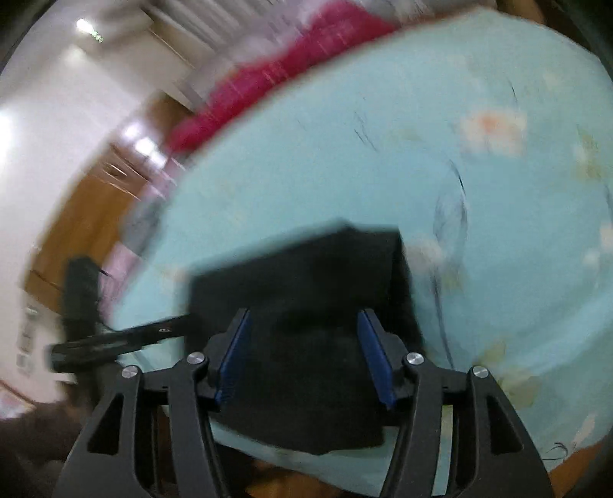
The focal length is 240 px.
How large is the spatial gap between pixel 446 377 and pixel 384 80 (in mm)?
525

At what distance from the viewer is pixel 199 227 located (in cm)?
51.8

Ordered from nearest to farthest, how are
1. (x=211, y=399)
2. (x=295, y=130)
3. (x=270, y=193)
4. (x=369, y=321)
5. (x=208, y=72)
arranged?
(x=211, y=399), (x=369, y=321), (x=270, y=193), (x=295, y=130), (x=208, y=72)

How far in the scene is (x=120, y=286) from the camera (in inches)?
28.45

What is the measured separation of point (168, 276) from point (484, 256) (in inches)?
22.87

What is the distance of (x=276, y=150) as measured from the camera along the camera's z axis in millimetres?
481

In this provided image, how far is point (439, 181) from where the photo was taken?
18.7 cm

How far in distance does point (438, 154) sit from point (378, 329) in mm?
203

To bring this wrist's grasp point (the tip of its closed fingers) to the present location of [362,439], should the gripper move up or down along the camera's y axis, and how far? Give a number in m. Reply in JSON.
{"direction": "down", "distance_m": 0.081}

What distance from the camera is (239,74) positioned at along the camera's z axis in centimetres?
134.9

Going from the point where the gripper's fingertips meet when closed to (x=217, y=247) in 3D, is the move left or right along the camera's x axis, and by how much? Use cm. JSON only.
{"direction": "left", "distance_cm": 15.6}

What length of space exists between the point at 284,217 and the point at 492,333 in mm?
272

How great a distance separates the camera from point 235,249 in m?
0.353

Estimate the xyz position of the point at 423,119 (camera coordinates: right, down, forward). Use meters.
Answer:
(0.157, -0.173, 0.244)

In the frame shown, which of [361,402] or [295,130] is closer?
[361,402]

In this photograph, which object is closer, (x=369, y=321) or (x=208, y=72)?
(x=369, y=321)

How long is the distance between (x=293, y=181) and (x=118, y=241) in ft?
4.167

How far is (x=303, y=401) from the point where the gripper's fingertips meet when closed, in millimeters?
61

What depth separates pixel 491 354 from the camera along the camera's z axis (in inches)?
3.92

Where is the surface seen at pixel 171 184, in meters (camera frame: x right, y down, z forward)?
(-0.683, -0.348, 1.038)

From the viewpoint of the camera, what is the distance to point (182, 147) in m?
1.172

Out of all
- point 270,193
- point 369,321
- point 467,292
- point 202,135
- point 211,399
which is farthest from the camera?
point 202,135

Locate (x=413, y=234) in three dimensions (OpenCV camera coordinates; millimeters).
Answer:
(90, -14, 178)

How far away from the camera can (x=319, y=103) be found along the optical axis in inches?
19.64

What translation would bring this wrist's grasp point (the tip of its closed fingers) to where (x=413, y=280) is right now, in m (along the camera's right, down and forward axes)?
(0.079, -0.015, 0.031)

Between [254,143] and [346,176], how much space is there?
1.439 ft

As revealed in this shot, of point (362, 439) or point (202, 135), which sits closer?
point (362, 439)
